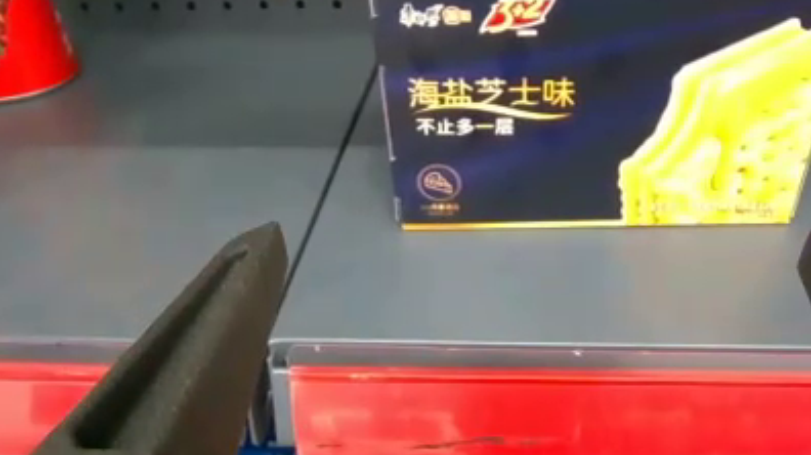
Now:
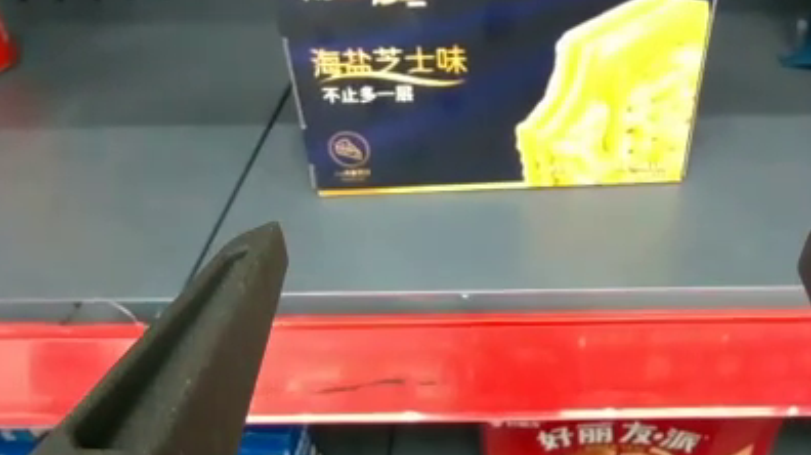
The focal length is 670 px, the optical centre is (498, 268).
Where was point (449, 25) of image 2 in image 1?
[559, 56]
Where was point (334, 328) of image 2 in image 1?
[433, 383]
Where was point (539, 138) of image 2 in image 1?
[643, 175]
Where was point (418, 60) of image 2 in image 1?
[523, 92]
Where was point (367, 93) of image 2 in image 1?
[465, 125]
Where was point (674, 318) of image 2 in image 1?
[804, 383]
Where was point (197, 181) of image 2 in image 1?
[273, 210]
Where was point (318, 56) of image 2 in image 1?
[416, 86]
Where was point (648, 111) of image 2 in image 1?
[763, 150]
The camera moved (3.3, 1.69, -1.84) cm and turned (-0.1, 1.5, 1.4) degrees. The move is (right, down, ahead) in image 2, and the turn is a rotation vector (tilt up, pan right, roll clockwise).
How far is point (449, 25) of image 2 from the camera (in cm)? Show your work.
Match in image 1: (559, 56)
Lens distortion: small
Corrected for the turn = (559, 56) rotated by (0.1, -1.5, -1.4) degrees = (536, 54)
Shift in x = 536 - 449 = 87 px
Pixels from centre = 536 - 498 = 38 px
Depth = (focal length × move right - pixels from centre × move ahead) / shift = (670 × 3.3 - 38 × (-1.84)) / 87 = (2211 - (-69.92)) / 87 = 2280.92 / 87 = 26.2 cm
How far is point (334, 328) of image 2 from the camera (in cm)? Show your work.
Match in image 1: (433, 383)
Lens distortion: small
Corrected for the turn = (433, 383) rotated by (0.1, -1.5, -1.4) degrees = (418, 384)
Shift in x = 418 - 334 = 84 px
Pixels from centre = 418 - 498 = -80 px
Depth = (focal length × move right - pixels from centre × move ahead) / shift = (670 × 3.3 - (-80) × (-1.84)) / 84 = (2211 - 147.2) / 84 = 2063.8 / 84 = 24.6 cm
